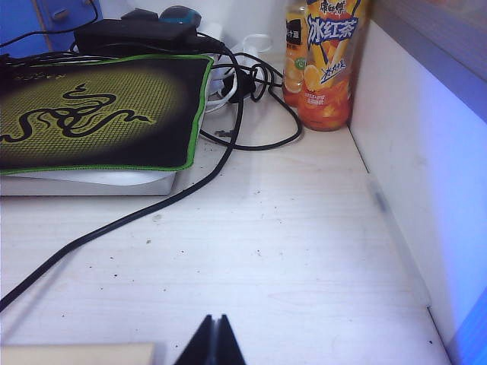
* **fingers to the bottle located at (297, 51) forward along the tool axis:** 41 cm
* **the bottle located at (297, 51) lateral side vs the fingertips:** right
